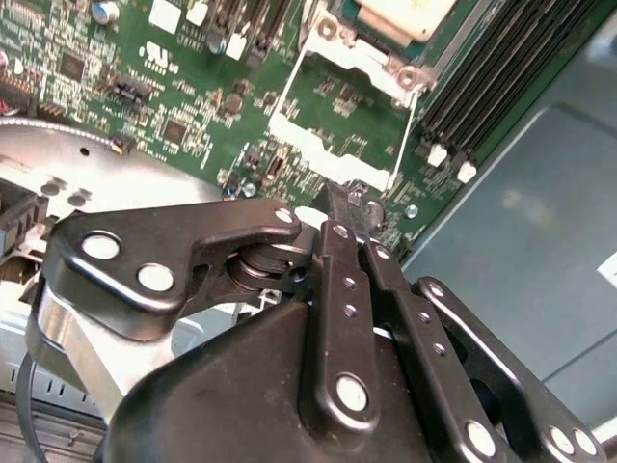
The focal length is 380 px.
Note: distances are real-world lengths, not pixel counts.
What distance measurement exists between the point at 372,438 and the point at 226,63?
0.185 m

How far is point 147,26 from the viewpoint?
18.5 cm

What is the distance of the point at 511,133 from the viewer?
0.209 m

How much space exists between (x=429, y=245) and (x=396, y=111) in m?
0.087

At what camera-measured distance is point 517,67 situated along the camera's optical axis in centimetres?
19.0

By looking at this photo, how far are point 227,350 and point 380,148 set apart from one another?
0.576 ft

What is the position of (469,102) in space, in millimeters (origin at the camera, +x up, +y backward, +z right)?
(67, -199, 85)

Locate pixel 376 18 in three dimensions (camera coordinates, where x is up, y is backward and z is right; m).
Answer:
(0.098, -0.176, 0.032)

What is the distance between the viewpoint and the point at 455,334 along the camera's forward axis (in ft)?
0.348

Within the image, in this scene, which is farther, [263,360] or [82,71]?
[82,71]

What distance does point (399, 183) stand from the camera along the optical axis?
230 mm

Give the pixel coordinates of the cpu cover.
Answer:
(323, 158)

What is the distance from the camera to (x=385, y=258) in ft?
0.409

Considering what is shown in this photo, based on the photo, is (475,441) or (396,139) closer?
(475,441)

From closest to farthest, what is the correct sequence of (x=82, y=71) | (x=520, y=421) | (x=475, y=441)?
(x=475, y=441)
(x=520, y=421)
(x=82, y=71)

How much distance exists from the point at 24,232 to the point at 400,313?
0.181 metres

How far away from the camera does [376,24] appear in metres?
0.177

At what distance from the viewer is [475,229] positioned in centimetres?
20.7
